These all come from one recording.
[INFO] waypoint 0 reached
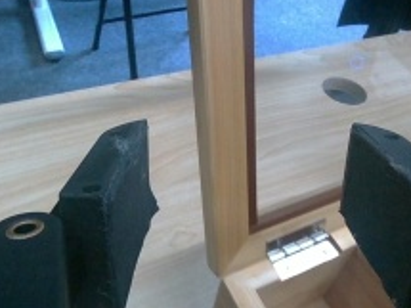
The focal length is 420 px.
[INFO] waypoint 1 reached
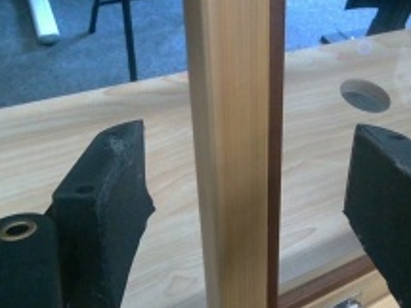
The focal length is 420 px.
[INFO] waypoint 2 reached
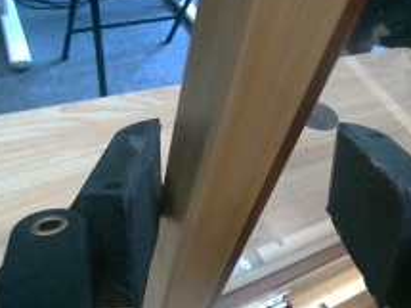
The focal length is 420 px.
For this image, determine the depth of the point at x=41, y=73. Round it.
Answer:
138 cm
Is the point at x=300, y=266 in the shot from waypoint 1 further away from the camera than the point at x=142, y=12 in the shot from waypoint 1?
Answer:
No
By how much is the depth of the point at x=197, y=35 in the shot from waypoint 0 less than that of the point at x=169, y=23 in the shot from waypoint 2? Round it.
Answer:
156 cm
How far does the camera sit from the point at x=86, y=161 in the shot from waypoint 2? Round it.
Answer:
33 cm
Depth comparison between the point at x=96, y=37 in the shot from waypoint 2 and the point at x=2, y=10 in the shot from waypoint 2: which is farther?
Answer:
The point at x=2, y=10 in the shot from waypoint 2
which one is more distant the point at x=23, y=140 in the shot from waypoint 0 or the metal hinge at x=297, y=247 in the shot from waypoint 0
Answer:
The point at x=23, y=140 in the shot from waypoint 0
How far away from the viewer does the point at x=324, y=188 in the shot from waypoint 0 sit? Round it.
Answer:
22 cm
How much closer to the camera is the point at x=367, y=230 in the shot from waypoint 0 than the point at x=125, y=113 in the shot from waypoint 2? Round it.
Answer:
29 cm
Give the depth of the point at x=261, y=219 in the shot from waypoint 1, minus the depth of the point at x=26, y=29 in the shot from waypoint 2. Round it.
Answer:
-142 cm
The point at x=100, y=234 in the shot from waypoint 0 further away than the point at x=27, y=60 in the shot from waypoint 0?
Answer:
No
